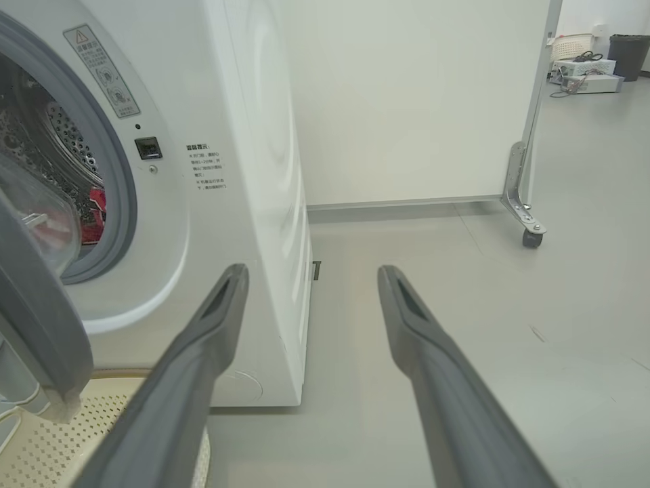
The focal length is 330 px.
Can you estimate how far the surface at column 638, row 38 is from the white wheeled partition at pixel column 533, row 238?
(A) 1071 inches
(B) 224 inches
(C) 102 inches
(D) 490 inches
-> C
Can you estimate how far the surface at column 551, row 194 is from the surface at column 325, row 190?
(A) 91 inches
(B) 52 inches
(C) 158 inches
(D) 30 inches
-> D
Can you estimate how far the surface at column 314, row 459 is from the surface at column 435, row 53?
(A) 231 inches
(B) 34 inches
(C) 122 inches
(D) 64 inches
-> B
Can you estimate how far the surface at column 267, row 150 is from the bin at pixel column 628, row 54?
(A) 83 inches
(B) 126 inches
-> B
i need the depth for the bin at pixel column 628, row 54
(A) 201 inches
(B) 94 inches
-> B
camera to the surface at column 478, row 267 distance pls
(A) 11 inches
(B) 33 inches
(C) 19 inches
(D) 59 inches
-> B
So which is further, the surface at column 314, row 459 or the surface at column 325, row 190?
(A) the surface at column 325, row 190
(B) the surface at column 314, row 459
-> A
